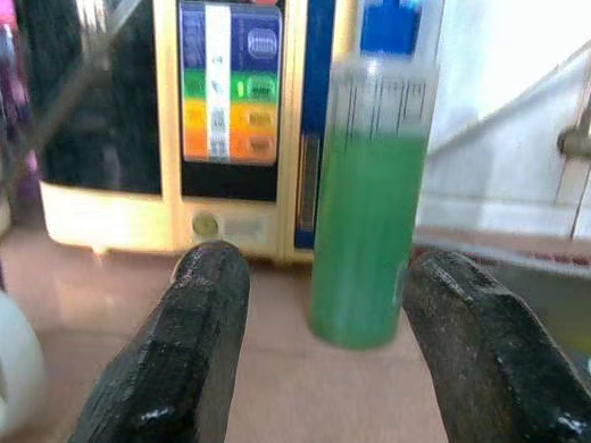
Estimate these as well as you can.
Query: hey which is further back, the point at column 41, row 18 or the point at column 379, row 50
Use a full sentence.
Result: In this photo, of the point at column 41, row 18 and the point at column 379, row 50, the more distant one is the point at column 41, row 18.
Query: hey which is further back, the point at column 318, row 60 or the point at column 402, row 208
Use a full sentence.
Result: In this photo, of the point at column 318, row 60 and the point at column 402, row 208, the more distant one is the point at column 318, row 60.
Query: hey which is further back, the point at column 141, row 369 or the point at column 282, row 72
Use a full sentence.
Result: In this photo, of the point at column 141, row 369 and the point at column 282, row 72, the more distant one is the point at column 282, row 72.
